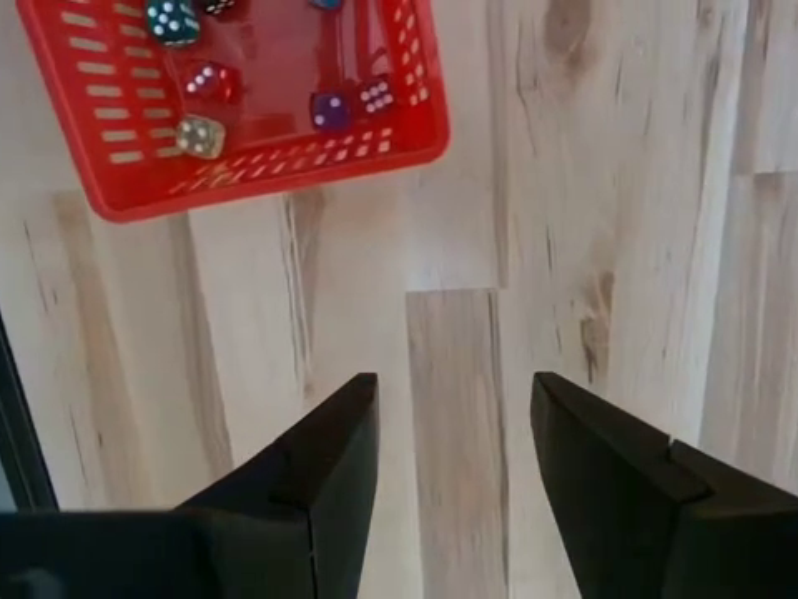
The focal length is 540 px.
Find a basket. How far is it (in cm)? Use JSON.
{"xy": [303, 50], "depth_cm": 20.2}
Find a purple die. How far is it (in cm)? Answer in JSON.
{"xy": [331, 118], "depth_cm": 19.9}
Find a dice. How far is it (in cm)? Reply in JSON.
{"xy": [203, 133], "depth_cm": 20.2}
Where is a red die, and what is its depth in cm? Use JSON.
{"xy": [210, 80], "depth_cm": 19.5}
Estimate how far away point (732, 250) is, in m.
0.224
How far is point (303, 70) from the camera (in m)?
0.205
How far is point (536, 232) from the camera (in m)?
0.224
